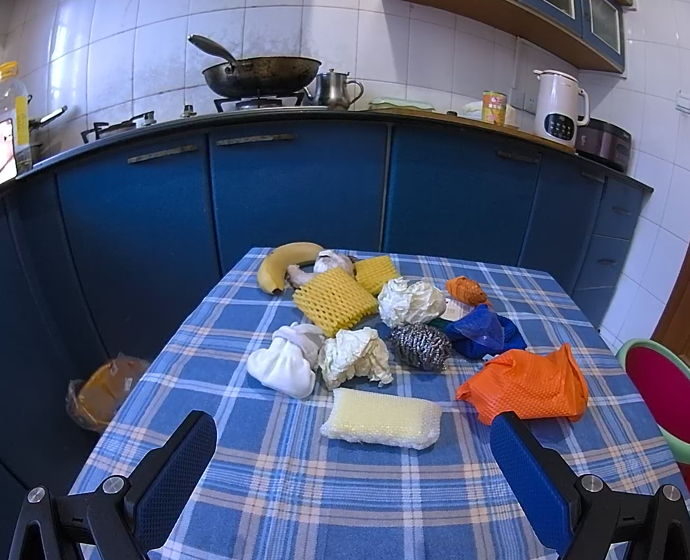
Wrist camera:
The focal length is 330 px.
Operator: the spot at pixel [187, 200] further from lens than the spot at pixel [429, 461]
Return a boolean.
Robot: true
Operator: Estimate depth: the spot at pixel [438, 110]. Report lengths in cm. Reply in plain English.
Robot: 114.0 cm or so.
Operator: What's the range from the camera to the spot at pixel [355, 458]? Report lengths in cm. Reply in plain English.
Robot: It's about 21.2 cm away.
Operator: Tell me the distance between the camera and the spot at pixel [243, 214]. Report lengths in cm. Reply in plain English.
Robot: 66.5 cm from the camera.
Operator: Which has the larger depth value, the spot at pixel [176, 383] or the spot at pixel [216, 177]? Reply in plain English.
Robot: The spot at pixel [216, 177] lies farther out.
Operator: Give the 3D distance separating the spot at pixel [438, 110] and the spot at pixel [243, 214]. Report lengths in cm. Reply in plain English.
Robot: ~92.5 cm
